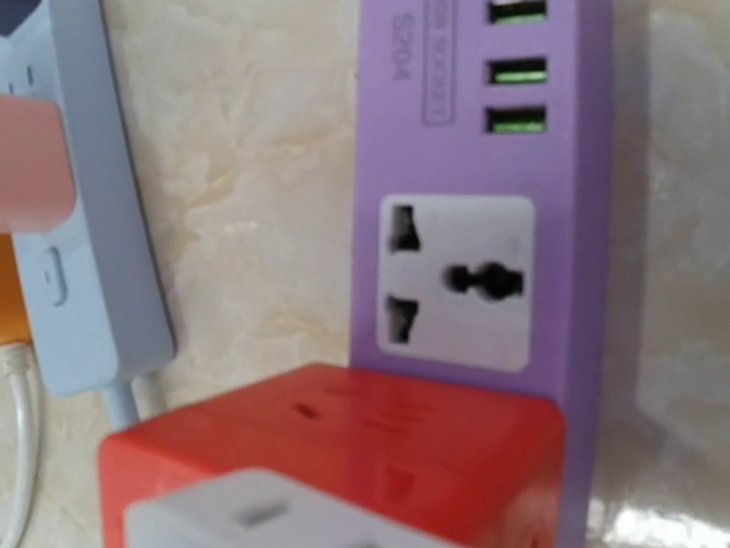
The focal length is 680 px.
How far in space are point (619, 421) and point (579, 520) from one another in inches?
0.97

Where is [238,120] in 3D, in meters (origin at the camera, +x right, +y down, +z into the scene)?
(-0.039, -0.047, 0.202)

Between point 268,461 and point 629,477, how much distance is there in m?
0.095

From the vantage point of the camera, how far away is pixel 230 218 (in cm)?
20.6

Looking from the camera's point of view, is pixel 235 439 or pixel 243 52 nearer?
pixel 235 439

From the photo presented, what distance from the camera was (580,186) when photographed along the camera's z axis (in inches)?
4.92

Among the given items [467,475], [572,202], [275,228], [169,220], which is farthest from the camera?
[169,220]

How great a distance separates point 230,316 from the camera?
20.8 centimetres

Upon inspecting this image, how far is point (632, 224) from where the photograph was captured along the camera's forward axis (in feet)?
0.478

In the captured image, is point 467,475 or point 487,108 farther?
point 487,108

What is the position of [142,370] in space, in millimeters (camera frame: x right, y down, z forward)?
(-71, 31, 209)

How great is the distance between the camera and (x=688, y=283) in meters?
0.140

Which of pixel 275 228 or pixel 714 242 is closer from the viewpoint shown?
pixel 714 242

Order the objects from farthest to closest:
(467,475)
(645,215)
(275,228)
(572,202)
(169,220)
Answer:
(169,220) > (275,228) > (645,215) > (572,202) > (467,475)

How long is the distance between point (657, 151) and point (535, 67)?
3.8 centimetres

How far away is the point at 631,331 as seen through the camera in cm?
14.7

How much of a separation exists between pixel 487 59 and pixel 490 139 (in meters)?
0.016

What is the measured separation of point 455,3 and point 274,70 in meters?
0.078

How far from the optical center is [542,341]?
0.415 feet

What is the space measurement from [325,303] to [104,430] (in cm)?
11.8

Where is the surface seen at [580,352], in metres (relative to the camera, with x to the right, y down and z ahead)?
(0.043, 0.016, 0.132)

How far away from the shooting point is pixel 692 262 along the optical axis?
0.139 meters

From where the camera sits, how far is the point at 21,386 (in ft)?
0.842
